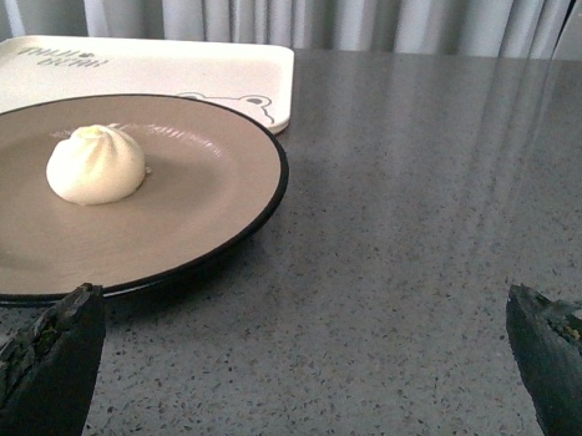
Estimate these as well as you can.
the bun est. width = 0.058 m.
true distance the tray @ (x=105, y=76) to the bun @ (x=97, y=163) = 0.328 m.
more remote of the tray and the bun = The tray.
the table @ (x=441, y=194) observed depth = 0.365 m.
